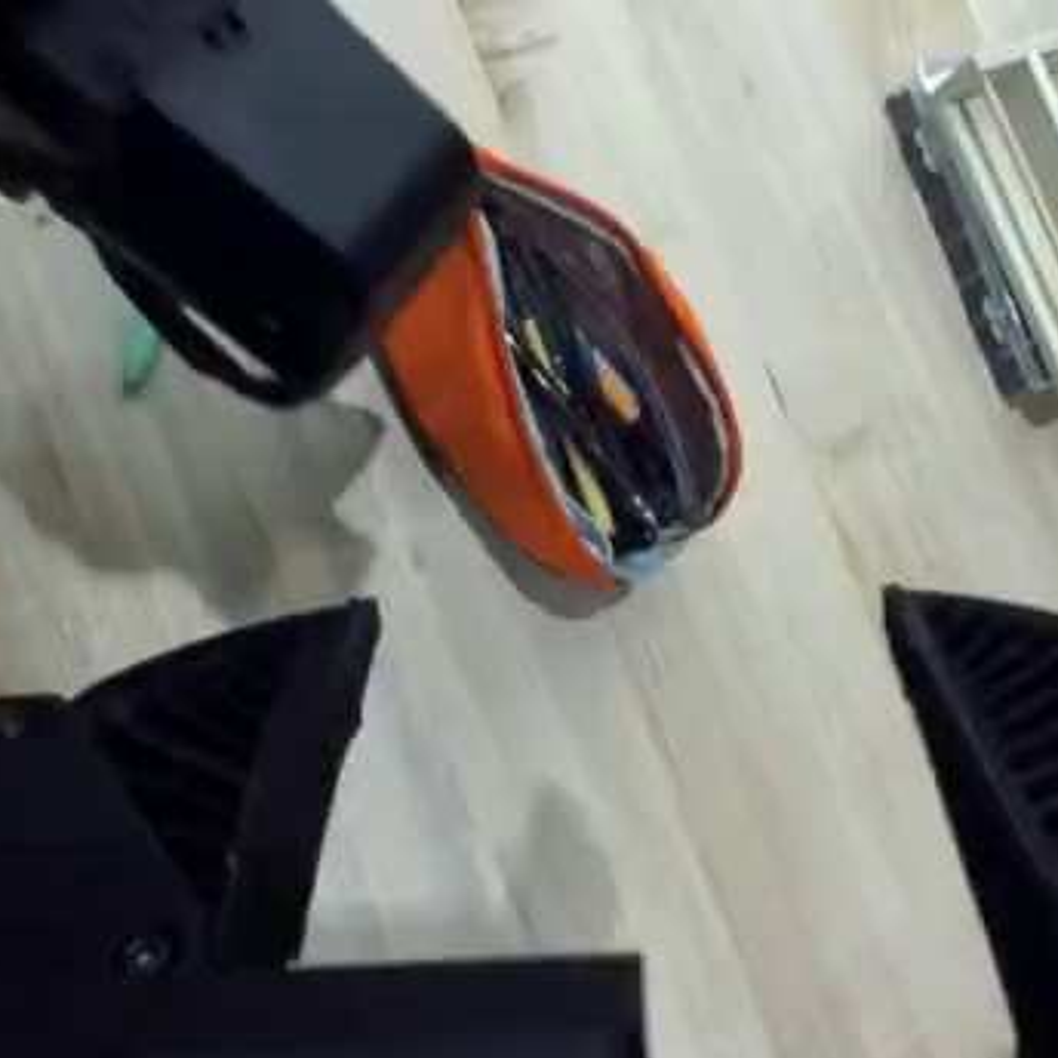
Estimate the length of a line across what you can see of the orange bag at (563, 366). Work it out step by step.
True span: about 13.6 cm
Edge pixels: (444, 475), (665, 274)
Span in pixels = sqrt((665 - 444)^2 + (475 - 274)^2) = 299 px
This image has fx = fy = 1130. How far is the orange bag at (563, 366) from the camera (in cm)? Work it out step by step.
Distance = focal length * true span / span in pixels = 1130 * 13.6 / 299 = 51.4 cm
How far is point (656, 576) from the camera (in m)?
0.556
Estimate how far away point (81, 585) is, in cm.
47.1
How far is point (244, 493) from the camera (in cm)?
50.0
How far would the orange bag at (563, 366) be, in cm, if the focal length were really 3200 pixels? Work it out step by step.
Distance = focal length * true span / span in pixels = 3200 * 13.6 / 299 = 145.6 cm
